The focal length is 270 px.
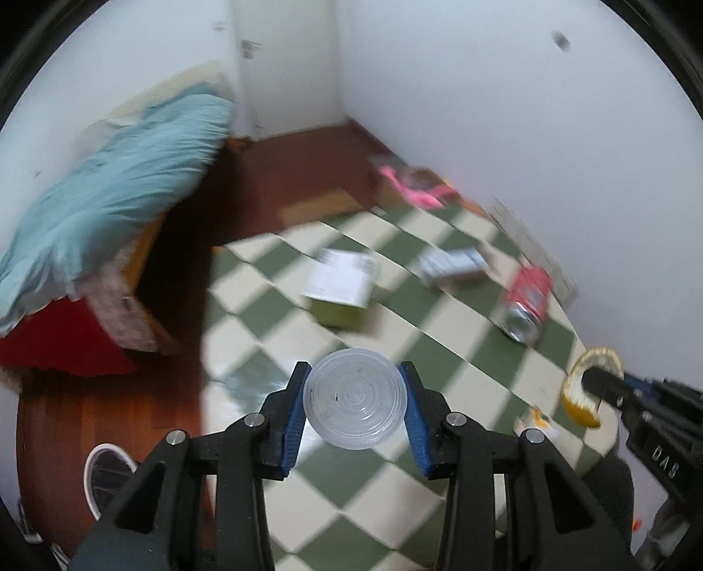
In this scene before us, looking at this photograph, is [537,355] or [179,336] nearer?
[537,355]

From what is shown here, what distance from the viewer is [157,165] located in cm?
70.0

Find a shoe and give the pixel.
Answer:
(106,475)

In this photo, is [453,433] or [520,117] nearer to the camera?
[453,433]

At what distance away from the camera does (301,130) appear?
2224mm

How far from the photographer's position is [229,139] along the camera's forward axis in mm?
1980

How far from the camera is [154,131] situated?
109.5 centimetres

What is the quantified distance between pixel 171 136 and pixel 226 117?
0.62m

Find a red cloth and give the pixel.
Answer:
(57, 338)

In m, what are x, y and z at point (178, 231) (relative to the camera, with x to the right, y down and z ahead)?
(-1.025, -0.386, 1.292)

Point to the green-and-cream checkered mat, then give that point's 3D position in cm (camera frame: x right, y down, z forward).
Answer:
(281,308), at (-11.4, 1.6, 41.2)

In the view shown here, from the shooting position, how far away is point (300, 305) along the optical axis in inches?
16.28

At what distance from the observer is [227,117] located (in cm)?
139.3

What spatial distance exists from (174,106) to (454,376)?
2431mm

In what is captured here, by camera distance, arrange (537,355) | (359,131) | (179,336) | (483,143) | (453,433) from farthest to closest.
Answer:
(359,131)
(179,336)
(483,143)
(537,355)
(453,433)

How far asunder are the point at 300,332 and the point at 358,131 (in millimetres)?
2205

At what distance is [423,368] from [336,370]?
267 mm

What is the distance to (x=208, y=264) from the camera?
3.646ft

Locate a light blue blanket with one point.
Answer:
(110, 198)

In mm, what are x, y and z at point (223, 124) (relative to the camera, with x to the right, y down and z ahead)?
(-843, -1117, 1317)

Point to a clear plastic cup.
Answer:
(355, 400)

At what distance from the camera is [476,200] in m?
0.91
